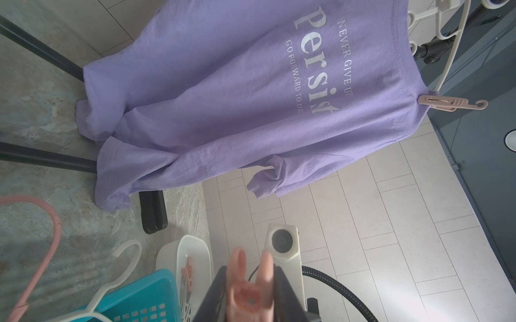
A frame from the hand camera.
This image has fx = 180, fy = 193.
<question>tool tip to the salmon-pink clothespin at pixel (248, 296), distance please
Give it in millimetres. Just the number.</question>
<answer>18</answer>
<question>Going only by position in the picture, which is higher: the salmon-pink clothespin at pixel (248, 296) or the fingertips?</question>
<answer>the fingertips</answer>
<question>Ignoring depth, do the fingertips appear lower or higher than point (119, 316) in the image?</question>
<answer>higher</answer>
